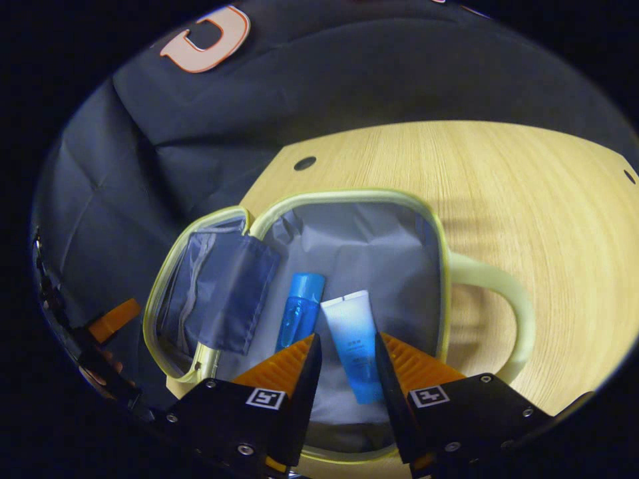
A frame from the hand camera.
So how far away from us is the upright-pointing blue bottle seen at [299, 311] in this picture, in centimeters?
Approx. 20.3 centimeters.
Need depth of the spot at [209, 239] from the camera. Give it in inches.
Approx. 12.2 inches.
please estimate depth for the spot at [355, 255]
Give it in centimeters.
Approx. 23.9 centimeters.
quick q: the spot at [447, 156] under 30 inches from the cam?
Yes.
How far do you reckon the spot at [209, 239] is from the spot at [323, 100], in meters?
Approx. 0.381 meters.
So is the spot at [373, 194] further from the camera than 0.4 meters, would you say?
No.
